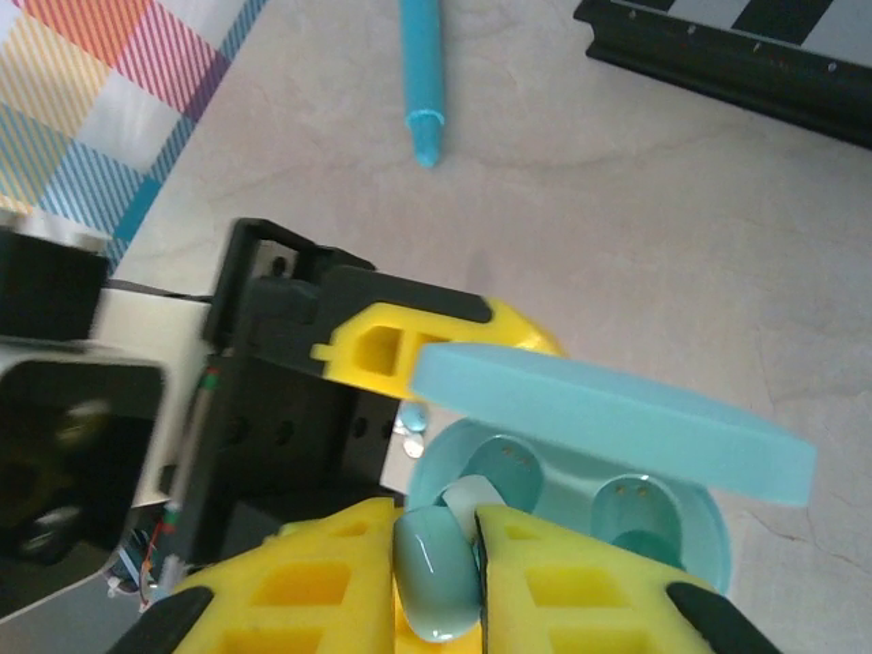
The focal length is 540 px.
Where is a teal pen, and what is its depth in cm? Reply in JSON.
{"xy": [418, 78], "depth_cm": 42.5}
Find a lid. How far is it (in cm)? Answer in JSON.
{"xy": [646, 425], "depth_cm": 8.0}
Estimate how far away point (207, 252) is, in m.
0.548
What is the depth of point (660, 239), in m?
0.340
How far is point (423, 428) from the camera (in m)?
0.384
